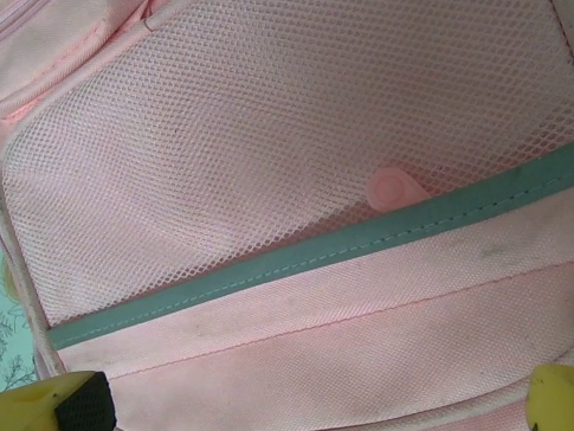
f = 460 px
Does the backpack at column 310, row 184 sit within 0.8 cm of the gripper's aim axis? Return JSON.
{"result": false}
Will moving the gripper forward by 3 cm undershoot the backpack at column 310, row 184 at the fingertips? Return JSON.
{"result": true}
